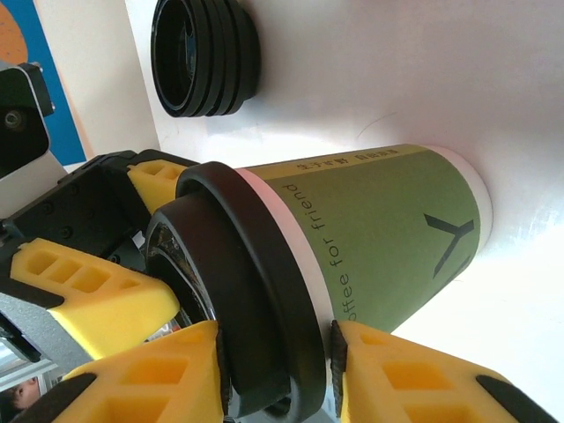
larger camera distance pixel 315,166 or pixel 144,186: pixel 144,186
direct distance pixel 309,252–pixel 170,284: 66mm
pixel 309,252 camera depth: 92mm
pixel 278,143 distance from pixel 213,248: 196mm
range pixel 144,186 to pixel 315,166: 103mm
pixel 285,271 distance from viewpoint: 87mm
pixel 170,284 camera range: 132mm
